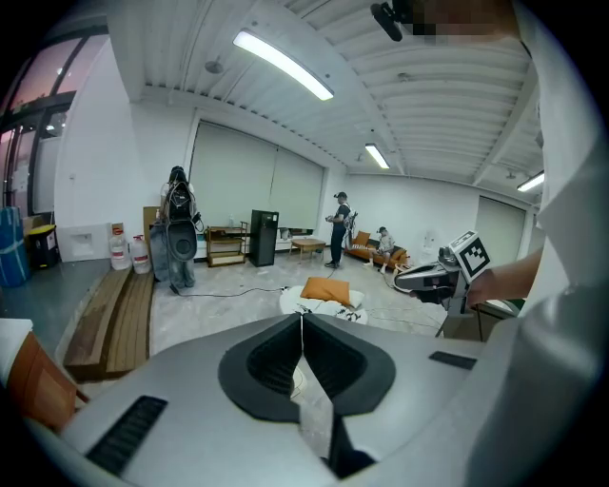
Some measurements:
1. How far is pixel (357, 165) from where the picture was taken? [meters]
4.21
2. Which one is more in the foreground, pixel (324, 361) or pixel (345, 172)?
pixel (324, 361)
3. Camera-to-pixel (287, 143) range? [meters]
2.85
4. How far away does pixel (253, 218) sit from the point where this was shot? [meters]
2.58
